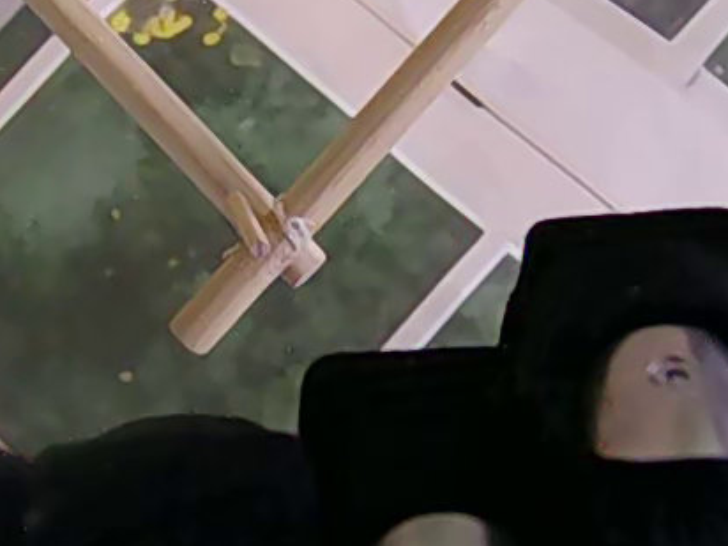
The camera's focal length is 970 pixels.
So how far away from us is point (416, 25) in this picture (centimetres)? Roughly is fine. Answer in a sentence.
Along the camera's viewing axis, point (416, 25) is 46 cm out.
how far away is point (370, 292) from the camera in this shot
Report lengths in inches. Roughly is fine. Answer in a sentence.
From the lens, point (370, 292) is about 17 in away.
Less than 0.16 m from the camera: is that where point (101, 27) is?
Nope
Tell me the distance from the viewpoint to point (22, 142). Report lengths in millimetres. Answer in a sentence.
The camera is separated from point (22, 142) by 457 mm.
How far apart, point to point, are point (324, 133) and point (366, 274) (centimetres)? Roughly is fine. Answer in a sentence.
Point (324, 133) and point (366, 274) sit about 7 cm from each other.
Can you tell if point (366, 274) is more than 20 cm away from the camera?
Yep
